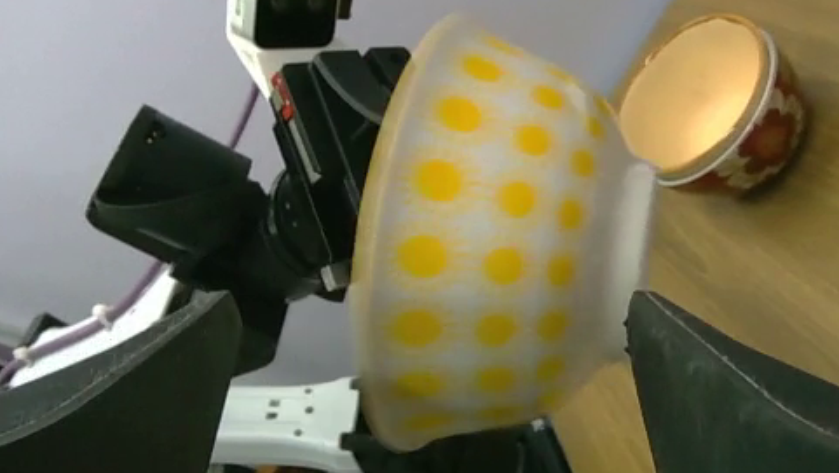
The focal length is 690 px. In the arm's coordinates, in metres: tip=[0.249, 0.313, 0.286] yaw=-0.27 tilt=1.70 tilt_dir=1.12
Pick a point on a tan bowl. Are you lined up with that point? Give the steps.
Tan bowl: pixel (716, 105)
Going straight down, the gripper lands at: (543, 361)
Offset right in the image ≈ 0.014 m
Offset up in the image ≈ 0.267 m
Image right, in the arm's axes = (cos(yaw), sin(yaw)) = (cos(-0.27), sin(-0.27)) = (0.964, -0.267)
Image up, in the arm's axes = (-sin(yaw), cos(yaw)) = (0.267, 0.964)
Move = offset right × image right + offset up × image up = 0.014 × (0.964, -0.267) + 0.267 × (0.267, 0.964) = (0.085, 0.254) m
Target = tip + move = (0.249, 0.313) + (0.085, 0.254) = (0.334, 0.567) m
Distance to move = √(0.085² + 0.254²) = 0.268 m
Lined up (within 0.02 m)? 0.268 ≥ 0.02, so no
